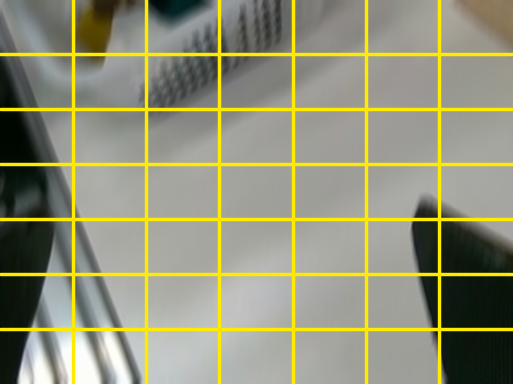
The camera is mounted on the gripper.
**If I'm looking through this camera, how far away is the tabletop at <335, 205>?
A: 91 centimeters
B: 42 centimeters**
B

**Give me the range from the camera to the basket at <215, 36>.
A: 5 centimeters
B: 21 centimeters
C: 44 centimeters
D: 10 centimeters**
C

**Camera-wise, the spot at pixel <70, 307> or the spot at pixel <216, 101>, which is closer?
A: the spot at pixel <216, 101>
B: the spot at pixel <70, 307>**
B

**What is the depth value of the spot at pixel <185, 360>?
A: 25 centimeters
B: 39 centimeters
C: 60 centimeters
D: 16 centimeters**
B

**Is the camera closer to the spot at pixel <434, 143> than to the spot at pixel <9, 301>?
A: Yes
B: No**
B

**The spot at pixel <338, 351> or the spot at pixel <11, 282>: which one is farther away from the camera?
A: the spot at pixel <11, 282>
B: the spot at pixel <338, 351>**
B

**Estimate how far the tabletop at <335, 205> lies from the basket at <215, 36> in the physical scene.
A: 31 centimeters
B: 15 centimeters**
B

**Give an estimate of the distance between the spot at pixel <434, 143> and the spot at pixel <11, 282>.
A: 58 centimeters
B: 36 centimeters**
B

